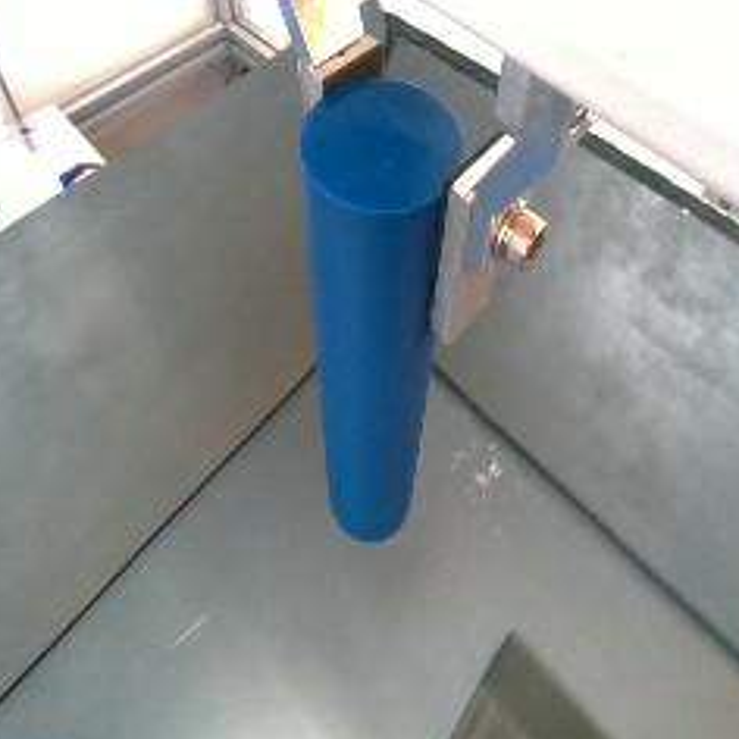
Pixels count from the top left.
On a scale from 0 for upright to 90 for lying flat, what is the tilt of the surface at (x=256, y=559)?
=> About 90°
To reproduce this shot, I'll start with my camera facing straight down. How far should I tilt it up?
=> About 36°
